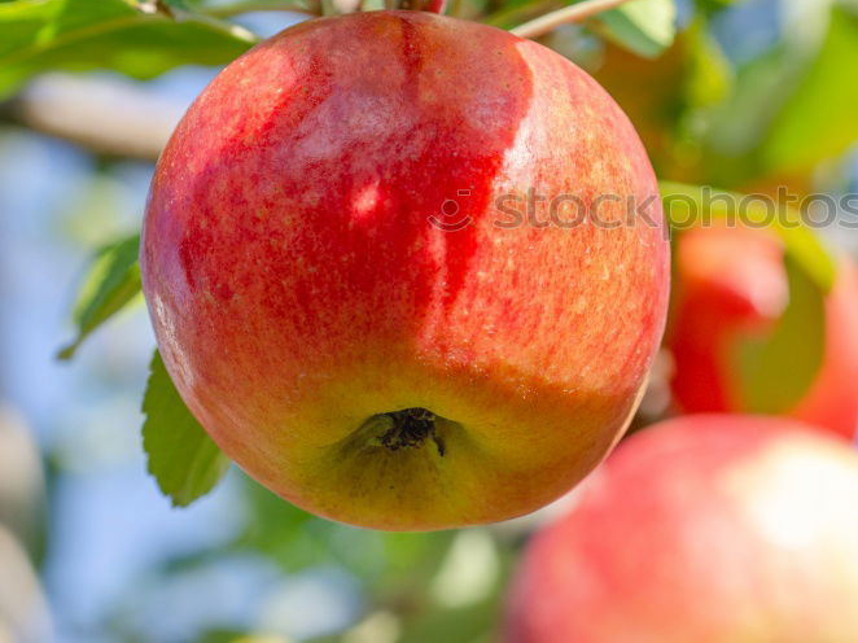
### How wide should I open the fingers to get around the red apple near (406, 268)? Reply in plain English.
It measures about 7.4 centimeters.

### Tell me the distance between the camera and the red apple near (406, 268). Reply in plain English.
Somewhere near 26.8 centimeters.

